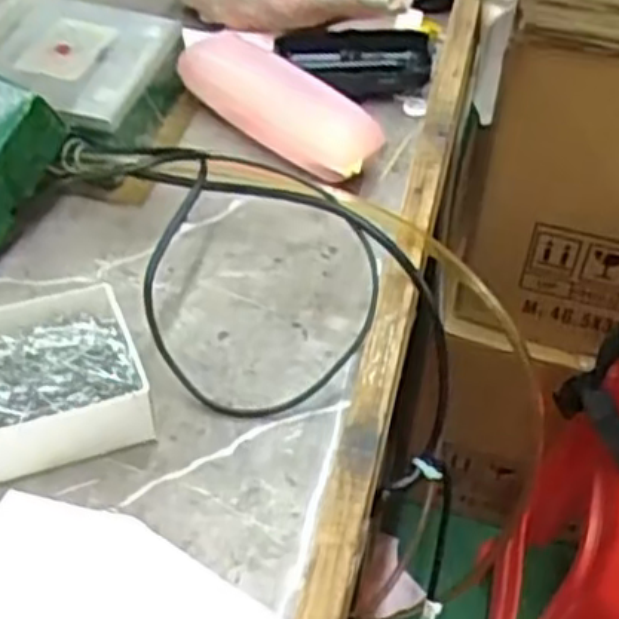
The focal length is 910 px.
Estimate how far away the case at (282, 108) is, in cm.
60.0
